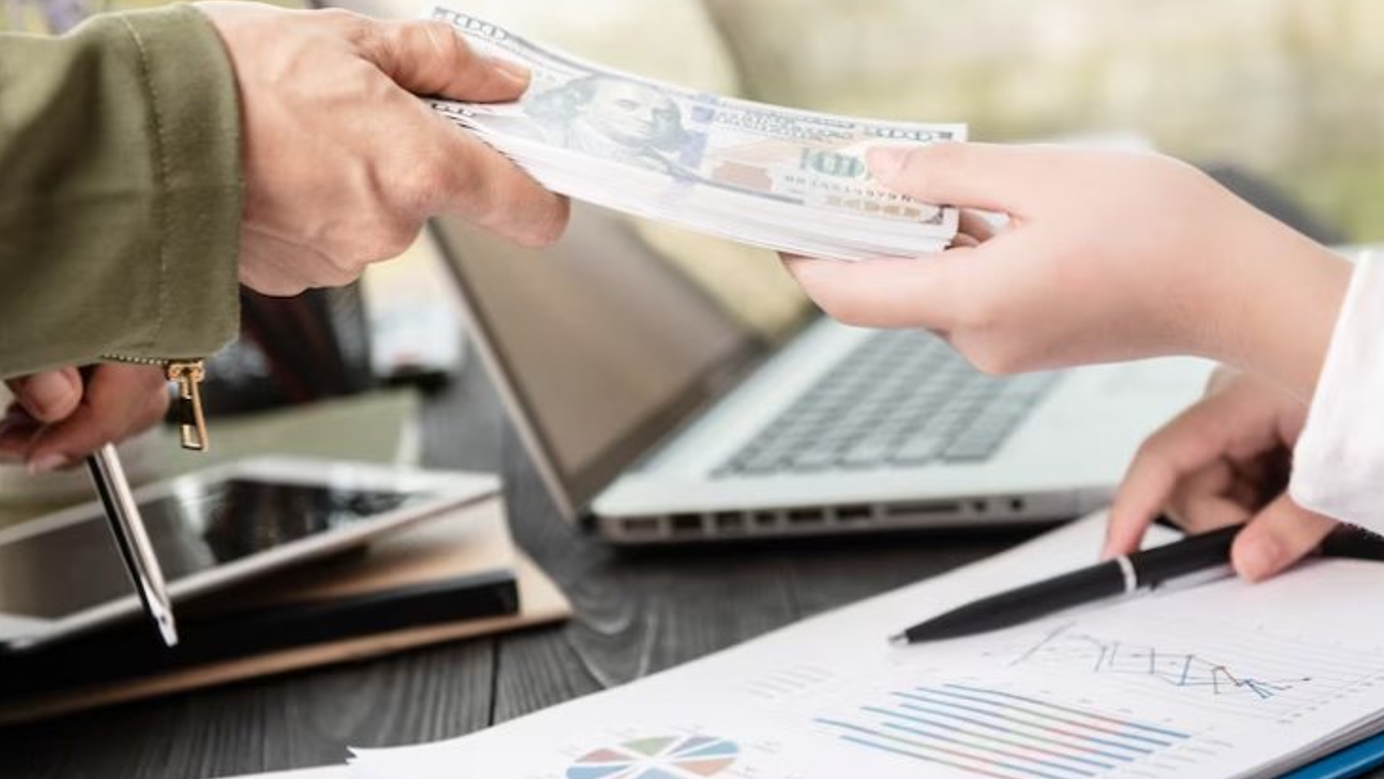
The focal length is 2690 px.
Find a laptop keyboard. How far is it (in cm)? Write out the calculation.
Position in the image: (893, 411)
Edges: (715, 471), (1059, 377)
Size in the image = sqrt((1059 - 715)**2 + (471 - 377)**2) = 357 px
True size ~ 11.2 cm
Depth = focal length * true size / size in the image = 2690 * 11.2 / 357 = 84.4 cm
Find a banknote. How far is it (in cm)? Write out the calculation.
Position in the image: (702, 155)
Edges: (433, 103), (955, 224)
Size in the image = sqrt((955 - 433)**2 + (224 - 103)**2) = 536 px
True size ~ 12.6 cm
Depth = focal length * true size / size in the image = 2690 * 12.6 / 536 = 63.2 cm
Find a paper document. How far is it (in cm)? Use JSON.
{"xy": [987, 734], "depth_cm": 60.6}
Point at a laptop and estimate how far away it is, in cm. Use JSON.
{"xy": [664, 305], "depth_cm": 88.4}
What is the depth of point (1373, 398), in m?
0.577
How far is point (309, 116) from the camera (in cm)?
60.6
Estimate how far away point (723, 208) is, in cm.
61.7
